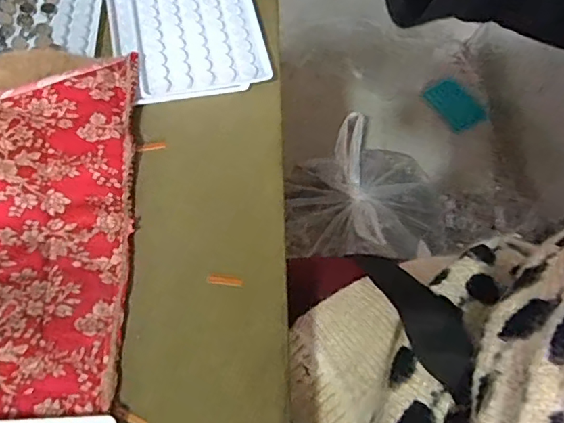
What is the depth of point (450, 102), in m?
1.245
